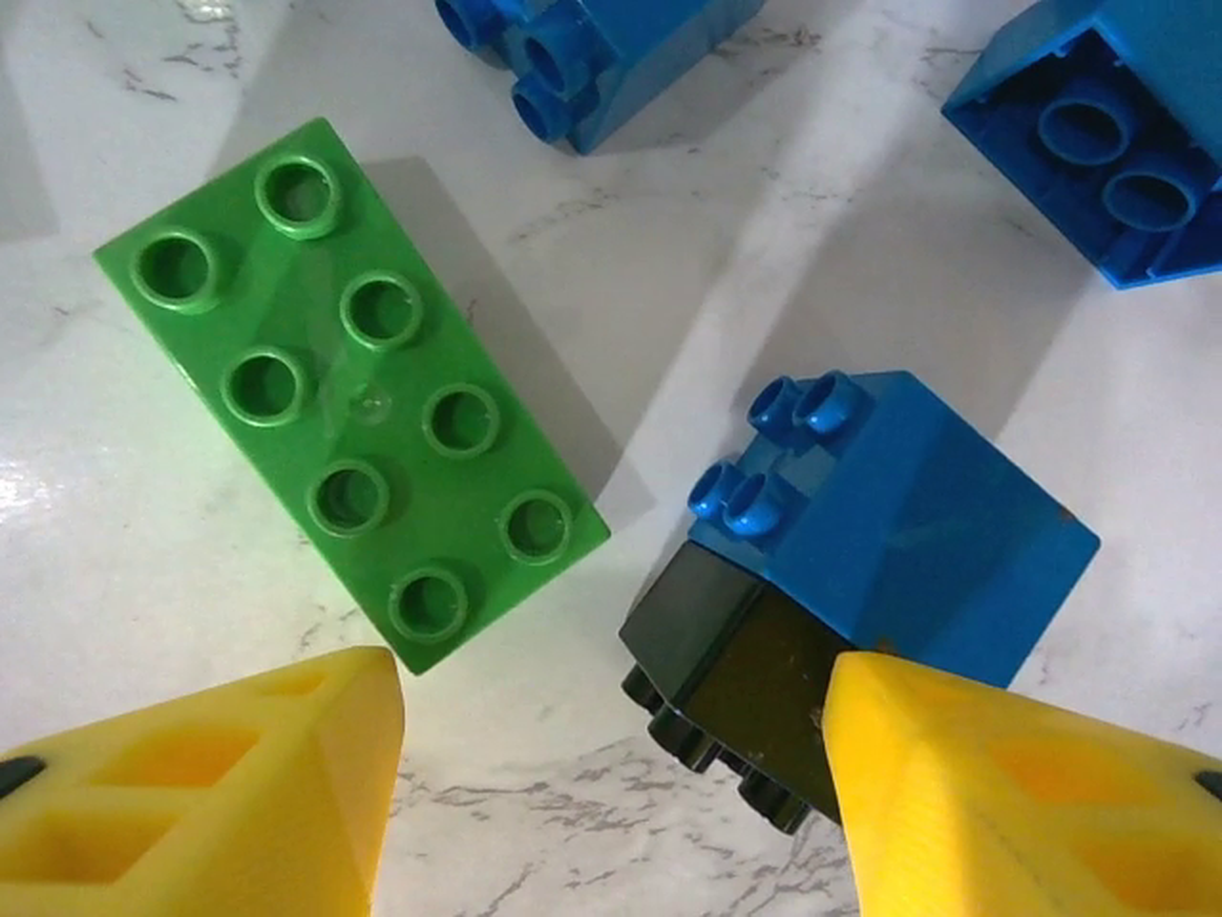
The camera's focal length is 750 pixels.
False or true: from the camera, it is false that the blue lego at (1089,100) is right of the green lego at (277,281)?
false
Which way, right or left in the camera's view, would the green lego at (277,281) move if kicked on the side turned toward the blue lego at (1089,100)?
left
